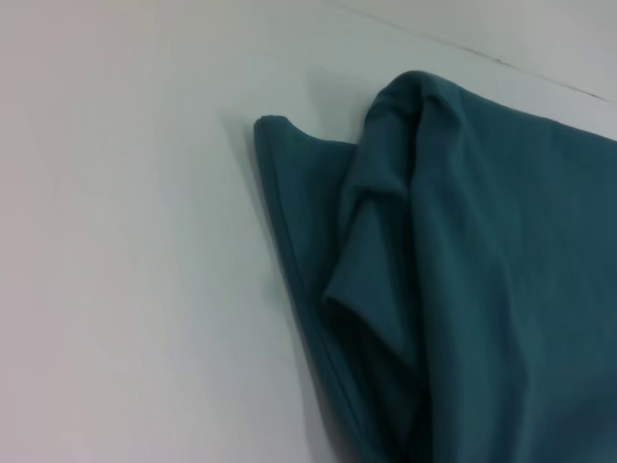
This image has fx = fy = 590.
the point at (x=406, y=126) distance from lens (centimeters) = 30.4
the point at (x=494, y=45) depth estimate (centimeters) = 45.0
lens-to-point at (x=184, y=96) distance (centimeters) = 25.6
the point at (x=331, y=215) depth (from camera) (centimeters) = 25.6
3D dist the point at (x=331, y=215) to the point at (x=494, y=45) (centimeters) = 26.8
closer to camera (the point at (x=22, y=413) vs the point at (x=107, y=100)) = point at (x=22, y=413)
